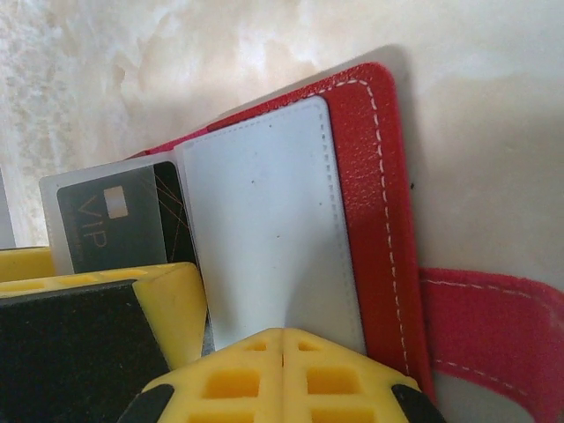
Seen from the camera, the spot at pixel (x=98, y=274) lies further off than the spot at pixel (x=24, y=376) by about 1 inch.
The vector from the spot at pixel (x=375, y=175) to the spot at pixel (x=98, y=274) has a length of 3 inches.
Comparing how far the spot at pixel (x=74, y=204) and the spot at pixel (x=375, y=175) are from the camera, the nearer is the spot at pixel (x=375, y=175).
The range from the camera to the spot at pixel (x=235, y=115) is 4 inches.
The segment joining the spot at pixel (x=24, y=376) and the spot at pixel (x=235, y=115) has a length of 3 inches.
